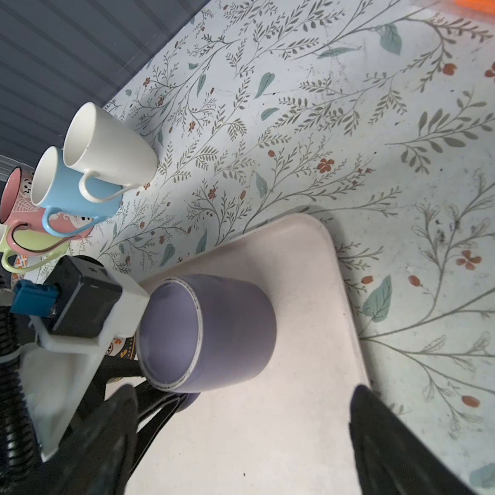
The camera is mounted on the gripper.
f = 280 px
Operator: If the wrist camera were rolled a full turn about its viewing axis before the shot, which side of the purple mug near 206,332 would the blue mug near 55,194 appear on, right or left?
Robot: left
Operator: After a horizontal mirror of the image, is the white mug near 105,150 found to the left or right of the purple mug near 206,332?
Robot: right
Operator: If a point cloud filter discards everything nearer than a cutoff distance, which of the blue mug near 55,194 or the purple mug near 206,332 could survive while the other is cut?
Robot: the blue mug
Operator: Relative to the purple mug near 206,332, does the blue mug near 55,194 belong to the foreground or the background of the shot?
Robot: the background
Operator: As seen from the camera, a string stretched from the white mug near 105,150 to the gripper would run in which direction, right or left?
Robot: right
